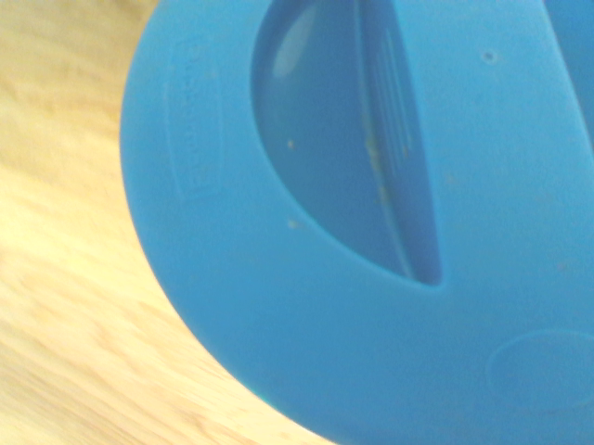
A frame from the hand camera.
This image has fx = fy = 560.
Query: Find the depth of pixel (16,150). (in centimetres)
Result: 43.8 centimetres
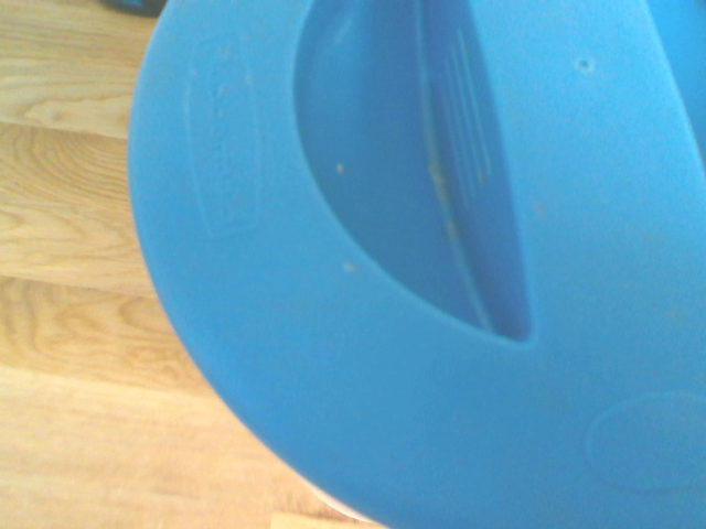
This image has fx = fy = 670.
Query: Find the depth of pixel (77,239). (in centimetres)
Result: 40.1 centimetres
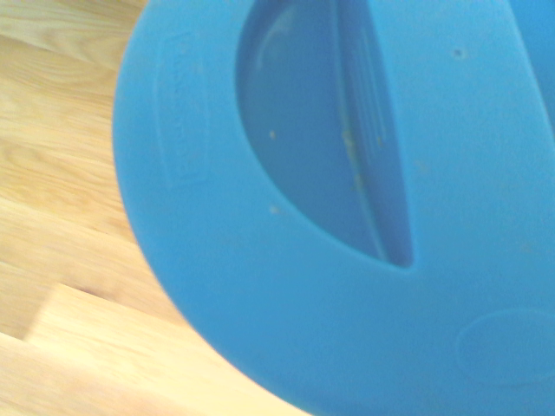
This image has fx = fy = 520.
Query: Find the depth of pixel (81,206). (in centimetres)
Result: 45.6 centimetres
